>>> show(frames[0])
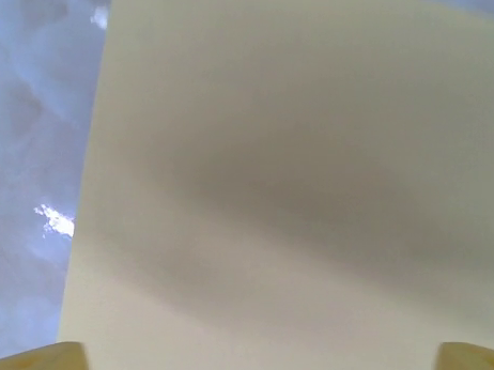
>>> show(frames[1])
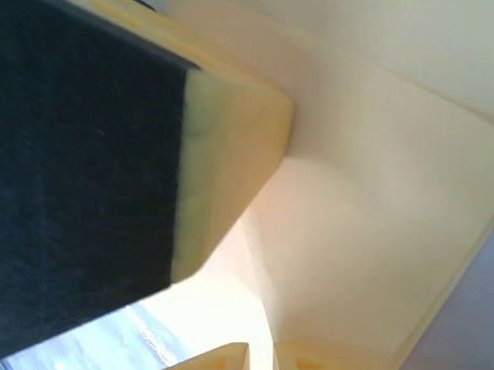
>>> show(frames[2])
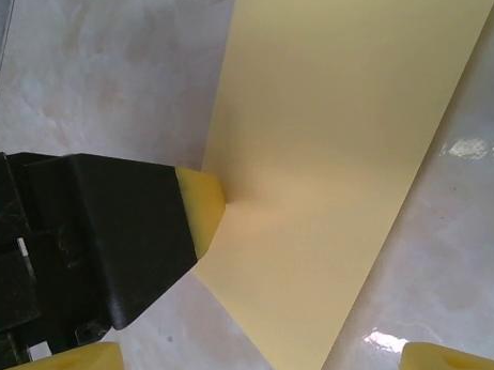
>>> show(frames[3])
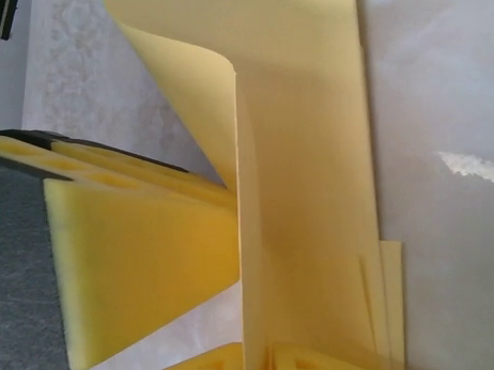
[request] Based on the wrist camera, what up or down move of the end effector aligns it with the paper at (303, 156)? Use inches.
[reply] up by 1.5 in
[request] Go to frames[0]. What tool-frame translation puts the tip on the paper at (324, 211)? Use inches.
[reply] right by 0.7 in, then up by 0.8 in, then forward by 1.4 in
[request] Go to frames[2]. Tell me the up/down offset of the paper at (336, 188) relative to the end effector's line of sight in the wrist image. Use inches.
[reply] up by 0.5 in
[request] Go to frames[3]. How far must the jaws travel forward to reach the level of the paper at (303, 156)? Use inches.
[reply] approx. 1.1 in
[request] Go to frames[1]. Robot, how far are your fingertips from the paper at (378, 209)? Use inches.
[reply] approx. 1.7 in
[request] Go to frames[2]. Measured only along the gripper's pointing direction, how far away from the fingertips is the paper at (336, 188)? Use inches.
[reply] approx. 2.6 in
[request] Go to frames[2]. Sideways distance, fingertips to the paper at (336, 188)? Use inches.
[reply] right by 1.0 in
